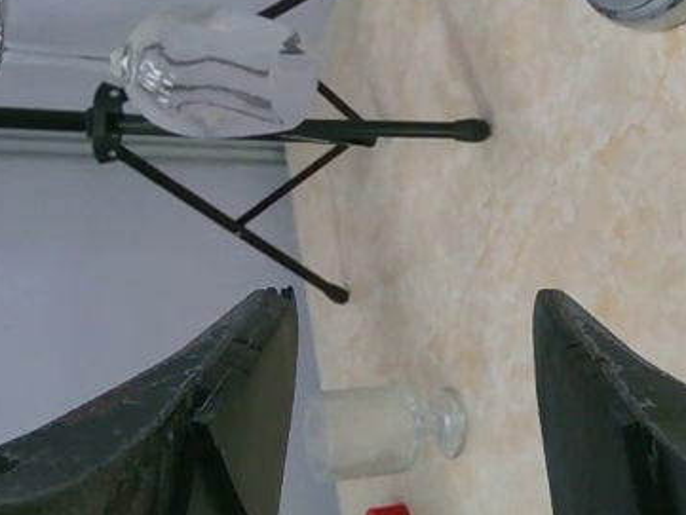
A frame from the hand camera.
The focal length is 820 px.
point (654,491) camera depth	0.072 m
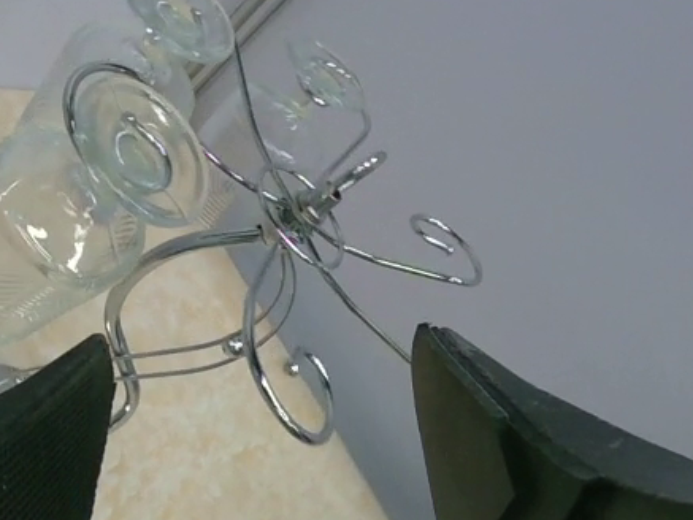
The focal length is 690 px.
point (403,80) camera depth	0.765 m
